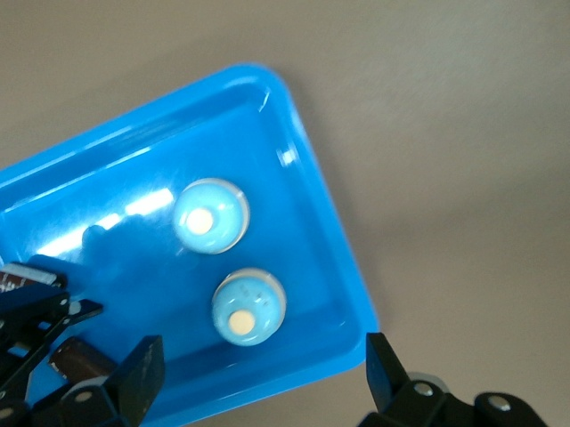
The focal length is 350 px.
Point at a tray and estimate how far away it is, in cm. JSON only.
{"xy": [85, 205], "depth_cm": 31.5}
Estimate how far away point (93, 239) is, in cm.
31.9
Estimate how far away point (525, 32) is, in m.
0.279
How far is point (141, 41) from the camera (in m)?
0.298
